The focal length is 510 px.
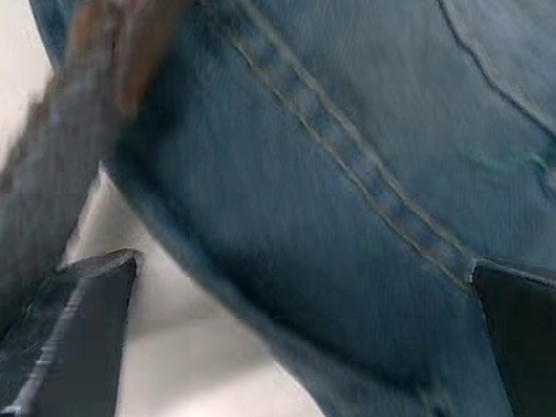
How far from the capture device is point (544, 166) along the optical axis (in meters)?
0.12

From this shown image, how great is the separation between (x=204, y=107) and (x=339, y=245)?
1.54 inches

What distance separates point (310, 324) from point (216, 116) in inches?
1.82

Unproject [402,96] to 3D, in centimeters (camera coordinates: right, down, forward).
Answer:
(2.9, -2.6, 11.9)

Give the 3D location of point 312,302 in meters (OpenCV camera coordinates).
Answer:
(0.007, 0.019, 0.104)

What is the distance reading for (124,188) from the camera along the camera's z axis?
0.329 ft

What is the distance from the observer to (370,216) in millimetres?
109

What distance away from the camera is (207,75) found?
0.10m

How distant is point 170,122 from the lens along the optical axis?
0.334ft

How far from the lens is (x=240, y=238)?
0.341 feet

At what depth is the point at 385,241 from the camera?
10.9cm

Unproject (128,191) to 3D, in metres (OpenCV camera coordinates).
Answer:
(-0.029, -0.003, 0.100)

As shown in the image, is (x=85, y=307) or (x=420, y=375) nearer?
(x=85, y=307)

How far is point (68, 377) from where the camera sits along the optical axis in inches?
2.56

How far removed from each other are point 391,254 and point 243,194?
3.4 centimetres

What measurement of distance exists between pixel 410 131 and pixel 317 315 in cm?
4.7

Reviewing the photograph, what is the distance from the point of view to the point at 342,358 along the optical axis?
0.10 metres

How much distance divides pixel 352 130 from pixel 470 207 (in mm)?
32

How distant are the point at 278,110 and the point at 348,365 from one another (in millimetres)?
54

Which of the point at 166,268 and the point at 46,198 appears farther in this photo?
the point at 166,268

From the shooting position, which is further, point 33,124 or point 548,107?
point 548,107
